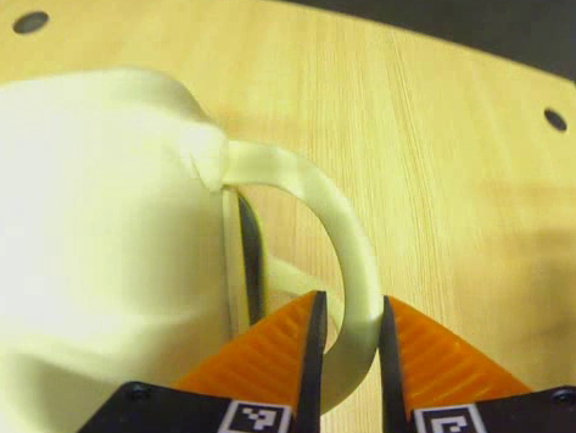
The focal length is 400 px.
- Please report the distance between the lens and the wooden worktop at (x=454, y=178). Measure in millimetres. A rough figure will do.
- About 517 mm.
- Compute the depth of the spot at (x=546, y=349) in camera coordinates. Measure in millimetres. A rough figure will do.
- About 419 mm.
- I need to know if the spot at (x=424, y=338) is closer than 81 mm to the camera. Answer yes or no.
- No.
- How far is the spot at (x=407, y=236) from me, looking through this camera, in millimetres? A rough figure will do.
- About 467 mm.
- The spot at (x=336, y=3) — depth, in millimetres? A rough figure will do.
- About 479 mm.
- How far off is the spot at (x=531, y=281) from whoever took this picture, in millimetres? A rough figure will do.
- About 463 mm.
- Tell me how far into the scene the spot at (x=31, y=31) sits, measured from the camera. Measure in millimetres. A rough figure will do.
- About 476 mm.
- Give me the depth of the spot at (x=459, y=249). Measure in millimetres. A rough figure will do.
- About 471 mm.
